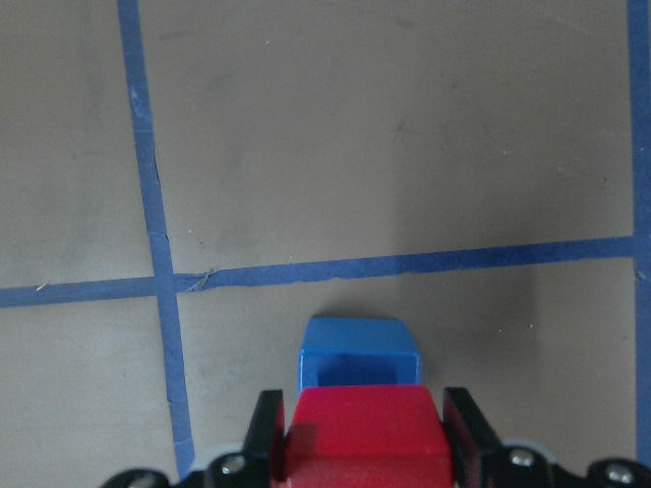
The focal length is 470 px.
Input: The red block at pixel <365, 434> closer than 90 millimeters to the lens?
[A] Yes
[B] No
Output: B
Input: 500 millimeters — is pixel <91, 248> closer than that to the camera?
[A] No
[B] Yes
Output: B
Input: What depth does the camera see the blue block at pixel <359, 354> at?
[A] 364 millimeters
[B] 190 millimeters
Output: B
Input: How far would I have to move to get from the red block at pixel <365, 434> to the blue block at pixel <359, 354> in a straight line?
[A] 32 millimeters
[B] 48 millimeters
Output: B
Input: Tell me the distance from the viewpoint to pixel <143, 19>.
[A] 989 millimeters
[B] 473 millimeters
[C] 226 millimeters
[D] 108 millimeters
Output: C
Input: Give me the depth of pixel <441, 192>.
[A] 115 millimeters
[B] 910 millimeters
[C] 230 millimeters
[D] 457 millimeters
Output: C
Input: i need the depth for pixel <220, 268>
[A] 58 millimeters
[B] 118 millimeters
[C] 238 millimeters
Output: C
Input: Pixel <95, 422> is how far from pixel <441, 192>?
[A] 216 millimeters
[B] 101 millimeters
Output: A
